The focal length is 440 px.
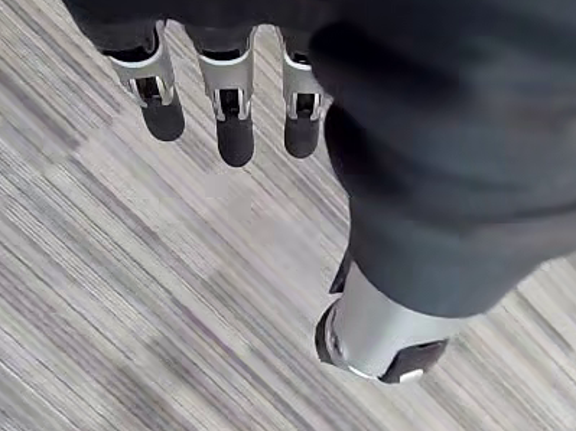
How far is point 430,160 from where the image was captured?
0.205ft

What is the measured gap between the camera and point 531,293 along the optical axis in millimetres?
670

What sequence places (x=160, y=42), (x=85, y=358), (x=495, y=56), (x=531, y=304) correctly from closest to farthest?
(x=495, y=56), (x=160, y=42), (x=85, y=358), (x=531, y=304)

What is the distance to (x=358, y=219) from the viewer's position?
81 millimetres

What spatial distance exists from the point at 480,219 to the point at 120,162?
0.516 meters

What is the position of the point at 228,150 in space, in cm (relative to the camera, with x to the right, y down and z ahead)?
(-2.7, -3.0, 20.2)

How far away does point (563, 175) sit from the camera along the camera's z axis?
6.2 centimetres

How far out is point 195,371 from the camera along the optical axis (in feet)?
1.723

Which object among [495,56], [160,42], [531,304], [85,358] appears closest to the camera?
[495,56]

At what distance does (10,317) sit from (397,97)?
54.3 cm

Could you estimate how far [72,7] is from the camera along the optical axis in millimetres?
91

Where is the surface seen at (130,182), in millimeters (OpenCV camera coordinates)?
(-190, -40, 526)

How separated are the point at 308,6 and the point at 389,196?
0.111ft

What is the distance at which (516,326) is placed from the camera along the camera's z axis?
0.655m

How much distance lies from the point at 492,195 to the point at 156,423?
1.767ft

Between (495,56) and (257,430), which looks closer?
(495,56)

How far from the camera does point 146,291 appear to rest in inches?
20.47

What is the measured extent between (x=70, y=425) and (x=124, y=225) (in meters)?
0.229

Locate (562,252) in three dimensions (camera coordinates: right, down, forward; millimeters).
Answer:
(48, 7, 77)

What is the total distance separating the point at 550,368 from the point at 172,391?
0.555 meters

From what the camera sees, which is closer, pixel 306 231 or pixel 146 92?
pixel 146 92

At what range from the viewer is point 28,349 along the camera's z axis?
48.2 cm
